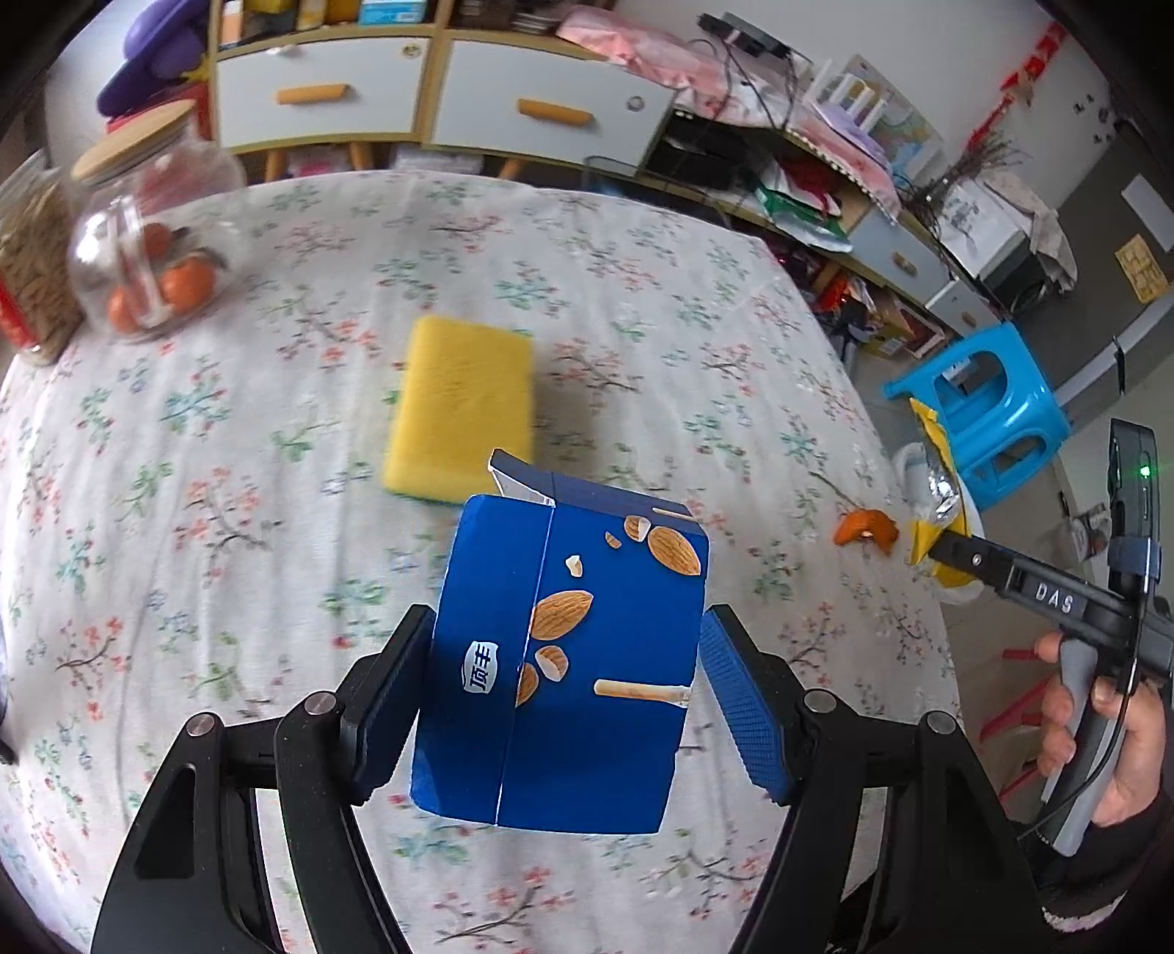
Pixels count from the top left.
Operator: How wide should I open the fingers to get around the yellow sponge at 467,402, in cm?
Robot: 5.6 centimetres
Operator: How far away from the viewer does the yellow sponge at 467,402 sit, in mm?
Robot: 183 millimetres
